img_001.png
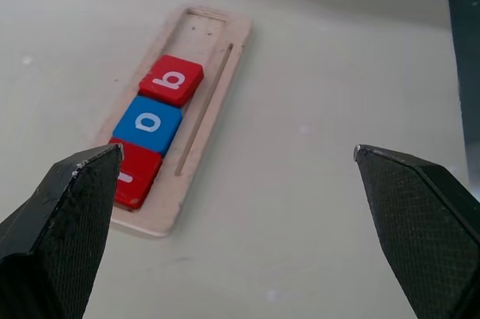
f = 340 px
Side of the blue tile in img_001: left.
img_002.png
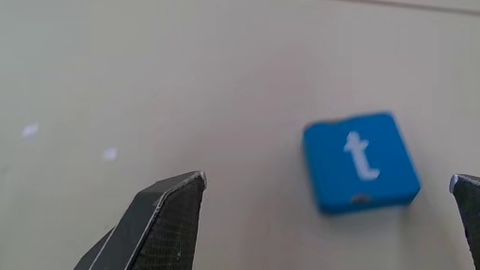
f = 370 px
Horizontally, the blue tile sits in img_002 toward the right.
